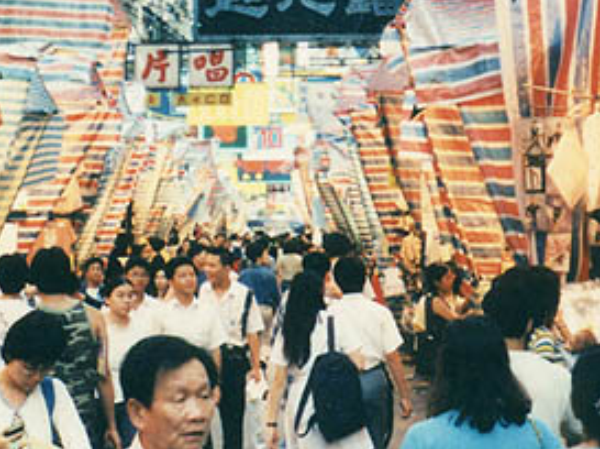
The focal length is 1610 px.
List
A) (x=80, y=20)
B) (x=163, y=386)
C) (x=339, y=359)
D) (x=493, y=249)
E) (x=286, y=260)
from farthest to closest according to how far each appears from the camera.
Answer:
(x=286, y=260) > (x=80, y=20) > (x=493, y=249) > (x=339, y=359) > (x=163, y=386)

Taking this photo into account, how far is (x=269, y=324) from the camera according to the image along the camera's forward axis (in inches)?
738

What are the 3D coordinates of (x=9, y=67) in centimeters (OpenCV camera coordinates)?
(-251, -136, 1378)

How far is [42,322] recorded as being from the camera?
6.16 m

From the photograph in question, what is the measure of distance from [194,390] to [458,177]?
26.7 feet

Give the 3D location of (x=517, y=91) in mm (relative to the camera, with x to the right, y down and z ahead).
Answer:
(1390, -852, 10336)

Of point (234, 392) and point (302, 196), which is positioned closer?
point (234, 392)

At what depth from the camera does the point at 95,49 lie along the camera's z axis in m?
16.1

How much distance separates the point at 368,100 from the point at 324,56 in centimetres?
2969

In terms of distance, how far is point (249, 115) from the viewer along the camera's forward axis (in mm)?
36124

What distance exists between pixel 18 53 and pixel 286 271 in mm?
7641

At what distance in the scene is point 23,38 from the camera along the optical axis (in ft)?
50.4

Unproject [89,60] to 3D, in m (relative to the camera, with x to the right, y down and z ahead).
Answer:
(-2.11, -1.63, 15.95)

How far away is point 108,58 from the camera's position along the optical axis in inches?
658

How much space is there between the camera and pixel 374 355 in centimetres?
1038

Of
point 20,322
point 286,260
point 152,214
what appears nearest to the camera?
point 20,322

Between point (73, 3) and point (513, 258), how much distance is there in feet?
21.1

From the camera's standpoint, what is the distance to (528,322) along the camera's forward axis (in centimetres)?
679

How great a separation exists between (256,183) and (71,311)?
71.1m

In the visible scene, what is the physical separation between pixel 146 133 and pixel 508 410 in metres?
20.2

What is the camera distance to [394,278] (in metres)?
19.0

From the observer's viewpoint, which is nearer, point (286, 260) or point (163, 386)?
point (163, 386)

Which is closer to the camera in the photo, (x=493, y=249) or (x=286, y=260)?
(x=493, y=249)
